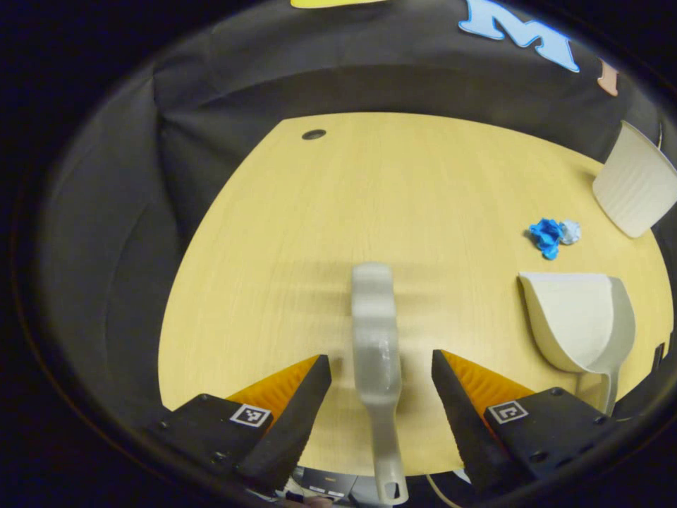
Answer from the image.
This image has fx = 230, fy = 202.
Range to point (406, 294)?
22.6 cm

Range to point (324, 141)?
41.4 cm

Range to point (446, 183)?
30.4 cm

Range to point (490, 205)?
27.1 cm

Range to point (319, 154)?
39.2 cm

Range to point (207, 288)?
27.2 cm

